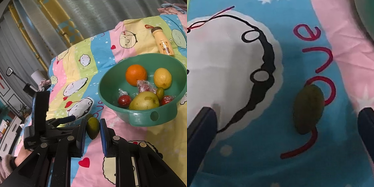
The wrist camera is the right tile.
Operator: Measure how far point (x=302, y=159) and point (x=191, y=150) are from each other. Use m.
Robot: Roughly 0.06 metres.
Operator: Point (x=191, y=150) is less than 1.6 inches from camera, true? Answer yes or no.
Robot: no
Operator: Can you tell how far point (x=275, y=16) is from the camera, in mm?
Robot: Its depth is about 161 millimetres.
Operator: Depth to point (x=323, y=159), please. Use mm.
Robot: About 116 millimetres.
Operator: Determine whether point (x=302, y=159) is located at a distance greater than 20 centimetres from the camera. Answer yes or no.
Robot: no
